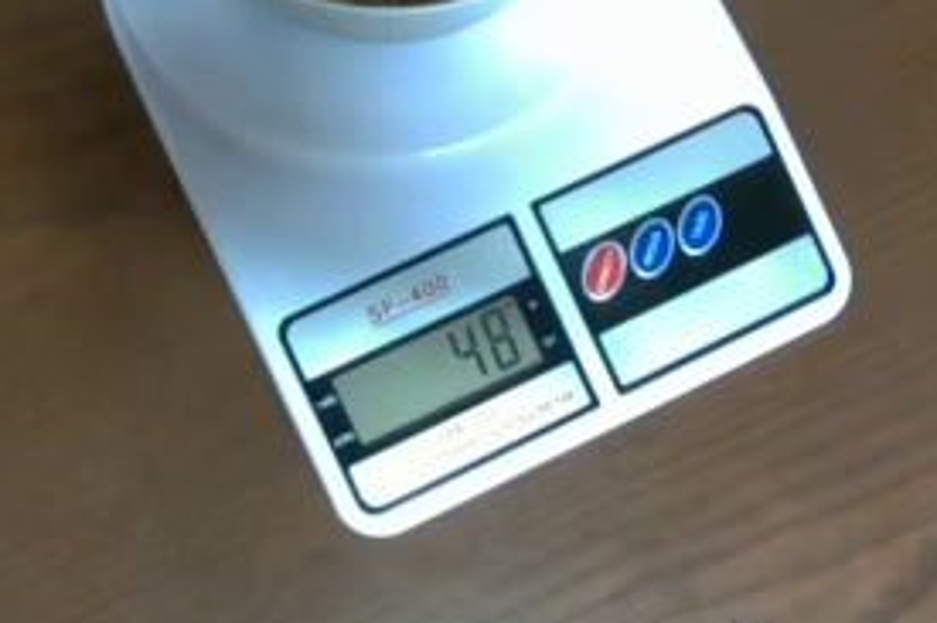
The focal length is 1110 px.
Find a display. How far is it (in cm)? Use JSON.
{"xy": [471, 352], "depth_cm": 28.7}
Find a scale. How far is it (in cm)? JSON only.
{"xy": [512, 212], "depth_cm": 28.9}
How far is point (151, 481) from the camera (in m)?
0.295
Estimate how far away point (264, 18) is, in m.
0.263
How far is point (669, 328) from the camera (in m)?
0.291
